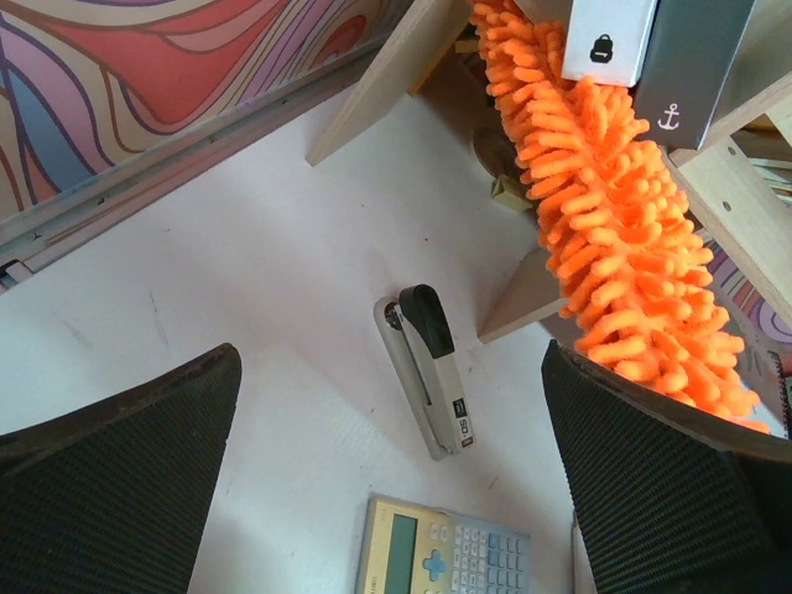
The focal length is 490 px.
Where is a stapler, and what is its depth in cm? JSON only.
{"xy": [411, 321], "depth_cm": 41.5}
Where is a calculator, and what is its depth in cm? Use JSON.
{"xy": [422, 550], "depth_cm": 37.0}
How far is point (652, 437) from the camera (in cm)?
8.6
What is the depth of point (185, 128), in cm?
46.6
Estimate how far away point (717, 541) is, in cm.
6.9
